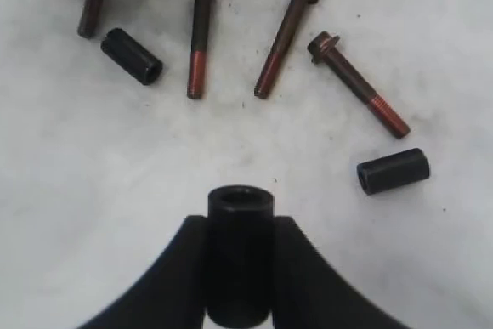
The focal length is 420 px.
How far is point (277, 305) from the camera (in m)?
0.10
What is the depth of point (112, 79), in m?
0.26
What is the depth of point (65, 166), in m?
0.25
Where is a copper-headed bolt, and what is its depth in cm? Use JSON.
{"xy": [322, 48], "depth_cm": 23.5}
